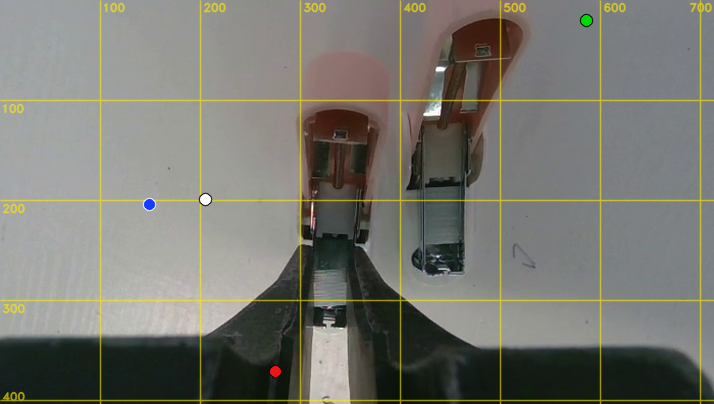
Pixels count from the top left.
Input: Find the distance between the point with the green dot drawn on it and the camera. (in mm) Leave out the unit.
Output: 162
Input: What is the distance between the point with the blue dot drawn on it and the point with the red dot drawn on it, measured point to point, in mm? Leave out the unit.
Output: 145
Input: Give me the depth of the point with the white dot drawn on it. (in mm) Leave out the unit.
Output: 168
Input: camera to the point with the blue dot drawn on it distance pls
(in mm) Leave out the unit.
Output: 167
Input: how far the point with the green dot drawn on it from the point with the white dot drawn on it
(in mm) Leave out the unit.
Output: 157
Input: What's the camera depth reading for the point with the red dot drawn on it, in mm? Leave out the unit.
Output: 44
